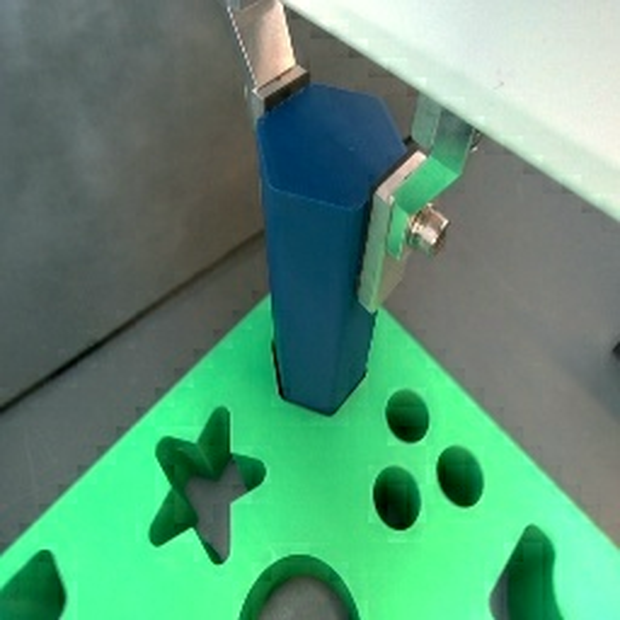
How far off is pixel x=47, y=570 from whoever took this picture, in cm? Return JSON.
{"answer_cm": 18.1}
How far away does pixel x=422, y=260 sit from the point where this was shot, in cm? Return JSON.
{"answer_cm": 30.1}
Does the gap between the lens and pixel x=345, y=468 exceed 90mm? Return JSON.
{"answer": true}
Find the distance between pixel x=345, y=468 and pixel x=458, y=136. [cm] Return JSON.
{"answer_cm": 12.8}
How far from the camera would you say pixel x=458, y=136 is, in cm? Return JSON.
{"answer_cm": 9.3}
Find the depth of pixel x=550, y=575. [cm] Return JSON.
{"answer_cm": 16.3}
